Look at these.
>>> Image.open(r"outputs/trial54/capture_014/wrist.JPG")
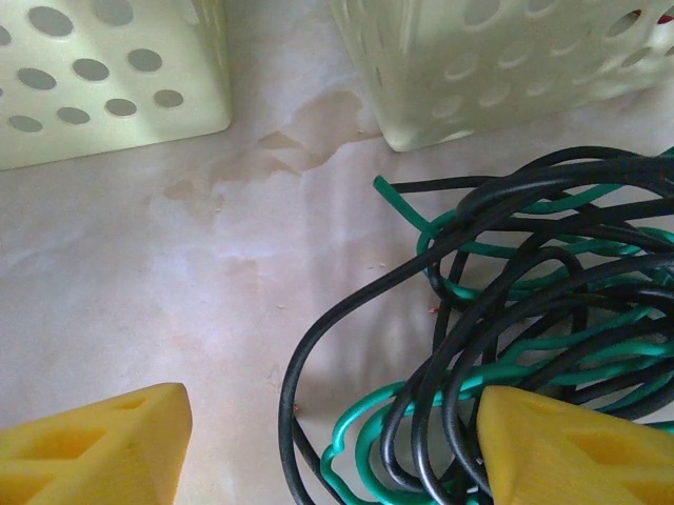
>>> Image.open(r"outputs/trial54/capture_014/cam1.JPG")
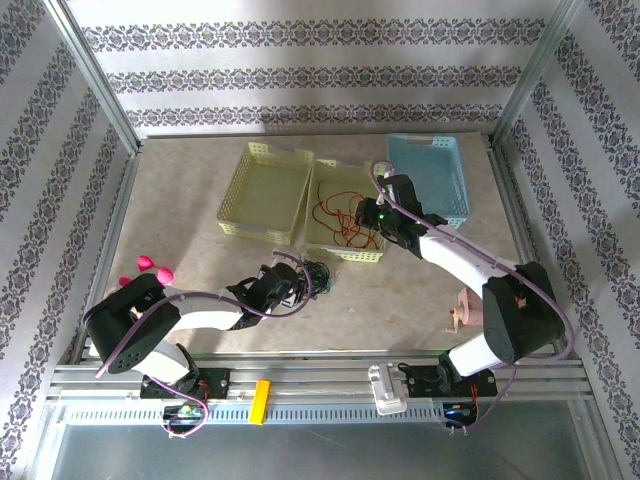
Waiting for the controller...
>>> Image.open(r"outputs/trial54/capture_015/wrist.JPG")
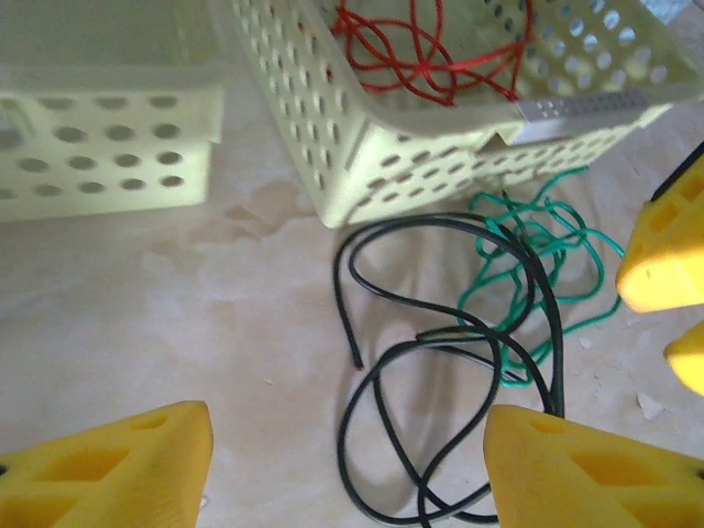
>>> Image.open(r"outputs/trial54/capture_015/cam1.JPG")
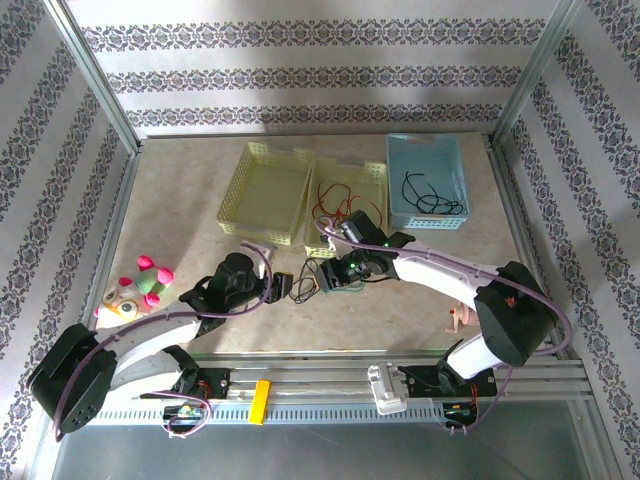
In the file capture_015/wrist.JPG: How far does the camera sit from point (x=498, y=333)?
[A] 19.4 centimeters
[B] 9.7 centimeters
A

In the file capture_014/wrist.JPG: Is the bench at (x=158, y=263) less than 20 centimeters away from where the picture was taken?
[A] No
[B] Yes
B

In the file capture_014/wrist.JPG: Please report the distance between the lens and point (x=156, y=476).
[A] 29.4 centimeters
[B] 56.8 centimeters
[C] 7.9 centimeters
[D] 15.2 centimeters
C

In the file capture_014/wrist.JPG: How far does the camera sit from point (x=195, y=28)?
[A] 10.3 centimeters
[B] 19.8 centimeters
A

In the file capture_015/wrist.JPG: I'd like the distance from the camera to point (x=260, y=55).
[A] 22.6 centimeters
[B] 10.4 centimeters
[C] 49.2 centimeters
A

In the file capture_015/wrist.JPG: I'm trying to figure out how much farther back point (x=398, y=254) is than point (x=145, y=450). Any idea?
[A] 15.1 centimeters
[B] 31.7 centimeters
A

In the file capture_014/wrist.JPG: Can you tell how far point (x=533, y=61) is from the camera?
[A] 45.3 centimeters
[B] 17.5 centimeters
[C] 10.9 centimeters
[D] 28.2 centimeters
C

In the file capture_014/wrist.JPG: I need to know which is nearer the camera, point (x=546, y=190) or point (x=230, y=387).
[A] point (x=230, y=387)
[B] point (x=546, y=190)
B

